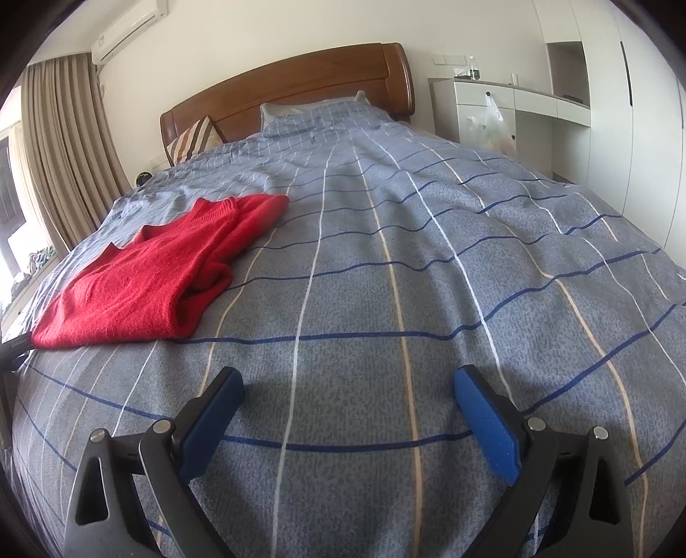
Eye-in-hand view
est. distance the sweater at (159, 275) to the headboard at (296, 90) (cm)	167.8
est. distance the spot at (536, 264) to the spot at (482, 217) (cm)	6.2
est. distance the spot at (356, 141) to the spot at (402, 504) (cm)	70.1
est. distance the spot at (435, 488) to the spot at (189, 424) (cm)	8.0
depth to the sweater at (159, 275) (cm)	15.9
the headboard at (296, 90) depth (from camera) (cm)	126.1
